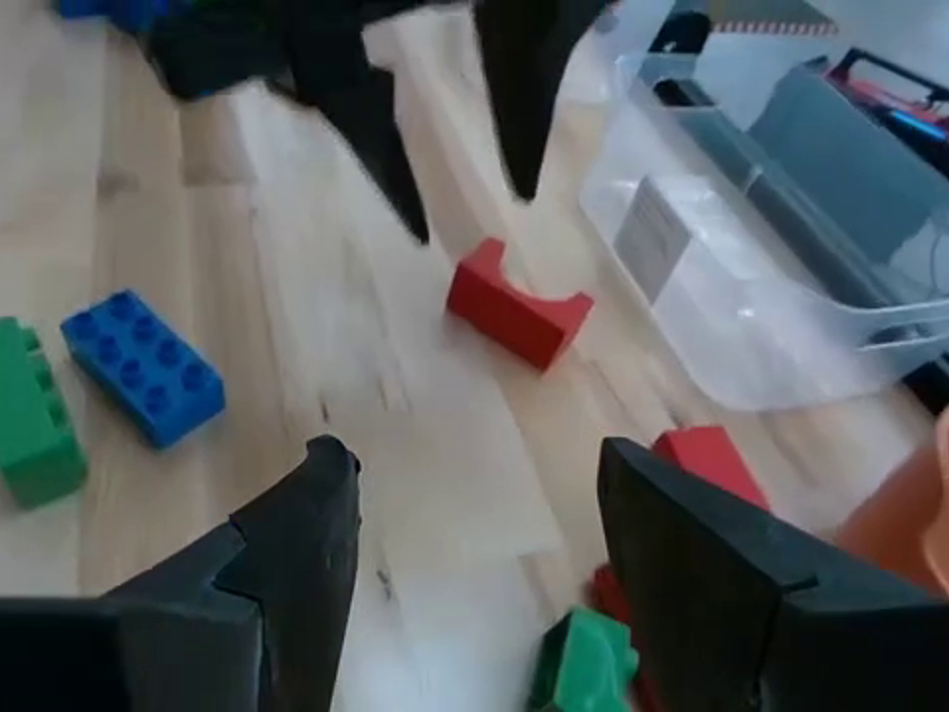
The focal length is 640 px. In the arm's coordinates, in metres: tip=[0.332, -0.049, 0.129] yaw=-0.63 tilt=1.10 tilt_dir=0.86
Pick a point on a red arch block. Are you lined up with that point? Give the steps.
Red arch block: at (518, 303)
Spot straight below the gripper: (386, 692)
Gap right in the image ≈ 0.052 m
Gap up in the image ≈ 0.157 m
Image right, in the arm's axes = (cos(yaw), sin(yaw)) = (cos(-0.63), sin(-0.63)) = (0.808, -0.589)
Image up, in the arm's axes = (-sin(yaw), cos(yaw)) = (0.589, 0.808)
Move = gap right · image right + gap up · image up = 0.052 · (0.808, -0.589) + 0.157 · (0.589, 0.808) = (0.134, 0.096) m
New position = tip + move = (0.332, -0.049) + (0.134, 0.096) = (0.466, 0.047) m
Distance to move = √(0.134² + 0.096²) = 0.165 m
Lined up (within 0.02 m)? 0.165 ≥ 0.02, so no
